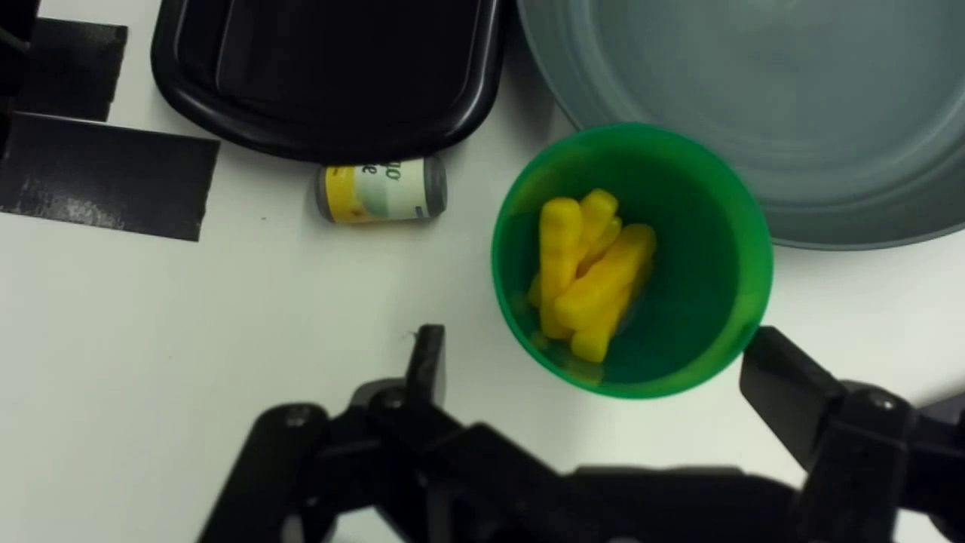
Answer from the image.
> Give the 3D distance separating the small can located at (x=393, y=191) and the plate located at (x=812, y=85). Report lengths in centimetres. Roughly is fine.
Somewhere around 20 cm.
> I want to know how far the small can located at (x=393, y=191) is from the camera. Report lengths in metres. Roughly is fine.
Around 0.23 m.
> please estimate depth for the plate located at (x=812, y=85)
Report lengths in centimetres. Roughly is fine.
The plate located at (x=812, y=85) sits about 25 cm away.
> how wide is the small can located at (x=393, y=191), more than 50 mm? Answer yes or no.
no
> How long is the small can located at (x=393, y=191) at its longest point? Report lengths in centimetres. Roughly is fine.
It measures roughly 5 cm.
